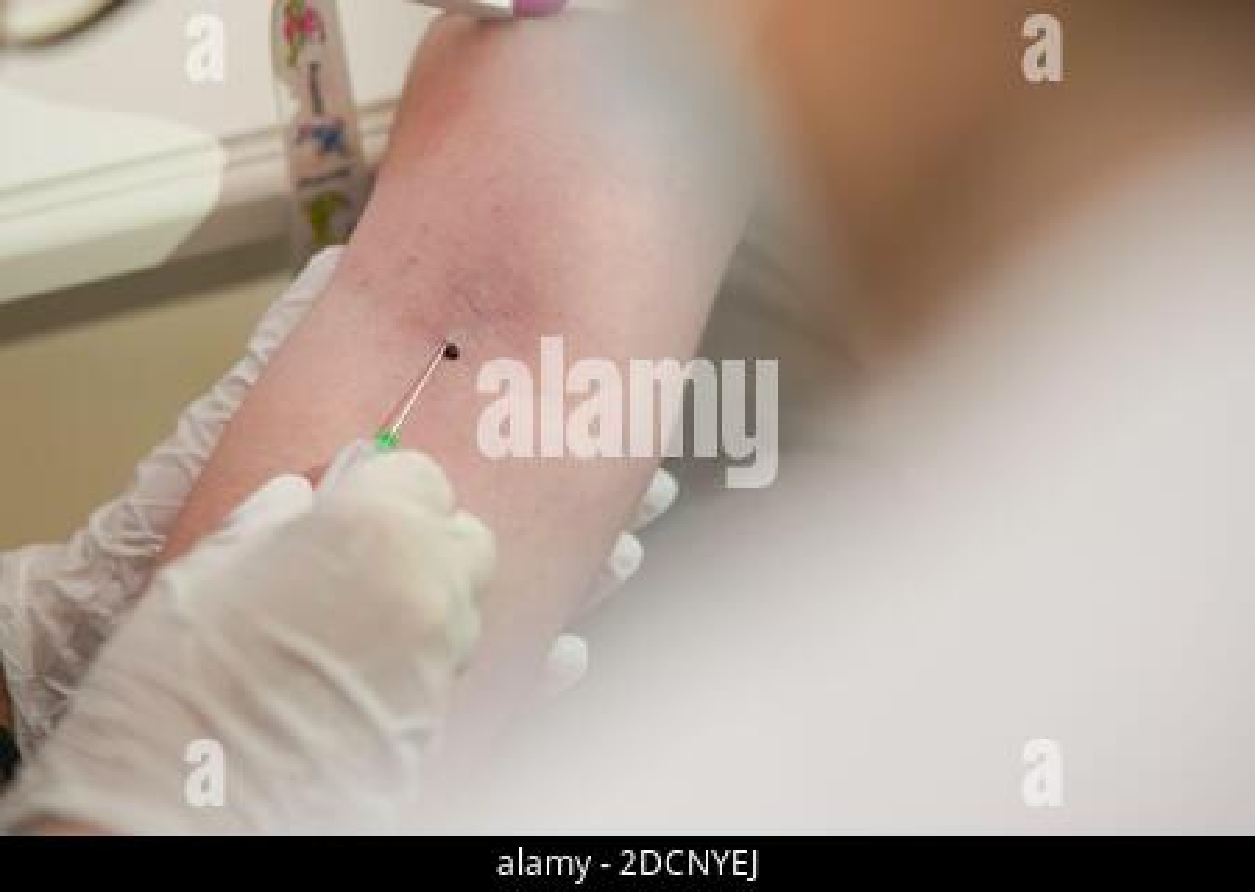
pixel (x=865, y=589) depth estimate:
61 cm
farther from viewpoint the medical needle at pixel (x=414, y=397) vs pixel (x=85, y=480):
pixel (x=85, y=480)
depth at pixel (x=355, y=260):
60 cm
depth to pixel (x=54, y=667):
62 cm
